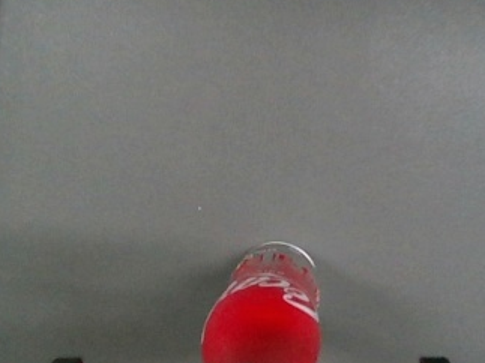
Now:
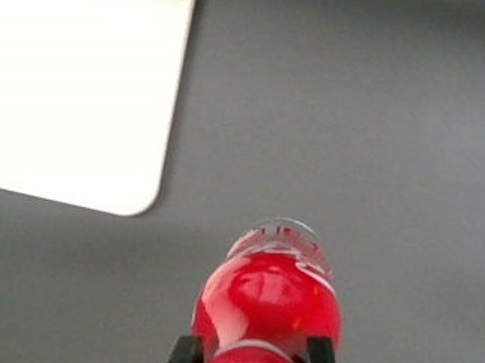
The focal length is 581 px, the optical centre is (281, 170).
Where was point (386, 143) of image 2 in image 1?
[311, 84]
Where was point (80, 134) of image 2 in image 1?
out of view
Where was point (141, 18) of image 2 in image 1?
out of view
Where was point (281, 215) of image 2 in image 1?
[151, 208]
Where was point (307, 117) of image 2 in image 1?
[183, 50]
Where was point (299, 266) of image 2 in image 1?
moved
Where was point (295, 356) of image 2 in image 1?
moved
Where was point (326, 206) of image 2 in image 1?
[222, 190]
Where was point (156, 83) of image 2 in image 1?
out of view
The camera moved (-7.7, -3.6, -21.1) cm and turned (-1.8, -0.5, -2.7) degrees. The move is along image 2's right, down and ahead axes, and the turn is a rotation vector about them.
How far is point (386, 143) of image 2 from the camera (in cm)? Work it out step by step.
Same point in image 1: (311, 84)
Lens distortion: small
Corrected for the turn = (311, 84) rotated by (1.8, 0.5, 2.7) degrees = (321, 67)
Parallax in y = 67 - 143 = -76 px
Pixels from centre = 67 - 170 = -103 px
Depth = (focal length * move down - pixels from centre * move ahead) / parallax = (581 * (-3.6) - (-103) * (-21.1)) / (-76) = (-2091.6 - 2173.3) / (-76) = -4264.9 / (-76) = 56.1 cm
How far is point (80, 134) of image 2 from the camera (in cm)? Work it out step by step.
Same point in image 1: out of view, so can't triangulate
Depth: about 56.9 cm
